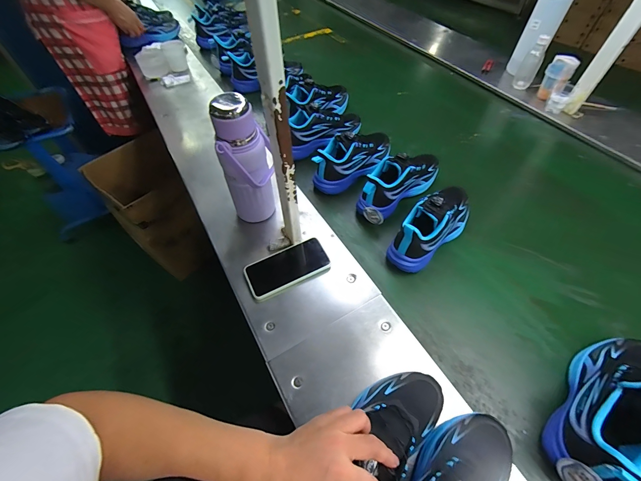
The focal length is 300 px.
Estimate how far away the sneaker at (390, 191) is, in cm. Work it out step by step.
Edges: (357, 212), (434, 155)
Physical span across the view ≈ 22.3 cm
Apparent span = sqrt((434 - 357)^2 + (212 - 155)^2) = 96 px
Distance = focal length * physical span / apparent span = 300 * 22.3 / 96 = 69.7 cm
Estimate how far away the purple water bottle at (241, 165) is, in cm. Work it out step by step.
Edges: (224, 92), (266, 220)
Physical span across the view ≈ 26.1 cm
Apparent span = sqrt((266 - 224)^2 + (220 - 92)^2) = 135 px
Distance = focal length * physical span / apparent span = 300 * 26.1 / 135 = 58.0 cm
